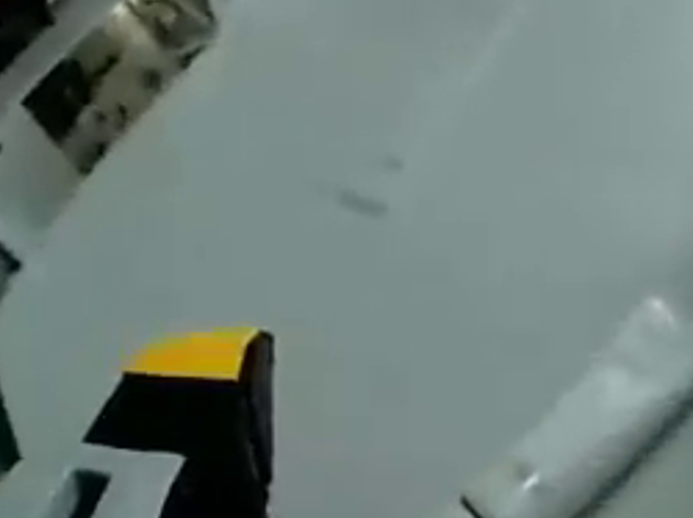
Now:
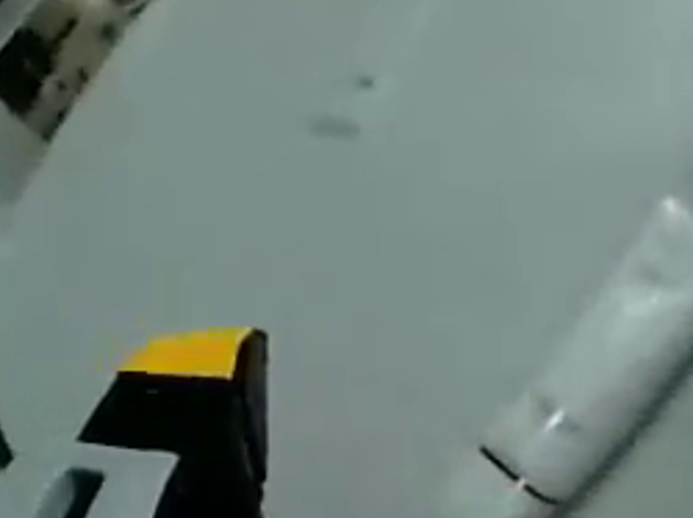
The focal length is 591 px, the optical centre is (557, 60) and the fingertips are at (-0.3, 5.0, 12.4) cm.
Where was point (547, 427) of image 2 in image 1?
[523, 488]
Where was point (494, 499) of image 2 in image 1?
out of view
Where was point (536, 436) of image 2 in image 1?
[512, 494]
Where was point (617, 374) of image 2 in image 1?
[588, 449]
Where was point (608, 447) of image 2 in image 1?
[575, 509]
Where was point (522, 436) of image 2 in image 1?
[499, 494]
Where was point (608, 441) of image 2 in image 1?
[575, 504]
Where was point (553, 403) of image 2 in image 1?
[529, 468]
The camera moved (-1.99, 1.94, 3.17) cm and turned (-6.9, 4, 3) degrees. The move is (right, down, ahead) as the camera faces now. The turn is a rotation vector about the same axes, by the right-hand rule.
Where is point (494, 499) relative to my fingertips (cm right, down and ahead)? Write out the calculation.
Same point in image 1: out of view, so can't triangulate
Depth ≈ 20.6 cm
Right of the camera ≈ -2.8 cm
Down from the camera ≈ 19.4 cm
From the fingertips = (right, down, depth) - fingertips = (-2.8, 19.4, 20.6) - (-0.3, 5.0, 12.4) = (-2.5, 14.4, 8.2) cm
Between the fingers? no
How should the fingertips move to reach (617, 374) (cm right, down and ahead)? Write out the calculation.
Same point in image 1: (588, 449)
Lens distortion: significant, but it mostly cancels in the depth
Corrected for the turn = (588, 449) rotated by (6.9, -4, -3) degrees = (563, 352)
Parallax in x = 563 - 617 = -54 px
Pixels from centre = 563 - 557 = 6 px
Depth = (focal length * move right - pixels from centre * move ahead) / parallax = (591 * (-1.99) - 6 * 3.17) / (-54) = (-1176.09 - 19.02) / (-54) = -1195.11 / (-54) = 22.1 cm
Right of the camera ≈ 2.5 cm
Down from the camera ≈ 13.1 cm
From the fingertips = (right, down, depth) - fingertips = (2.5, 13.1, 22.1) - (-0.3, 5.0, 12.4) = (2.8, 8.1, 9.7) cm
Between the fingers? no
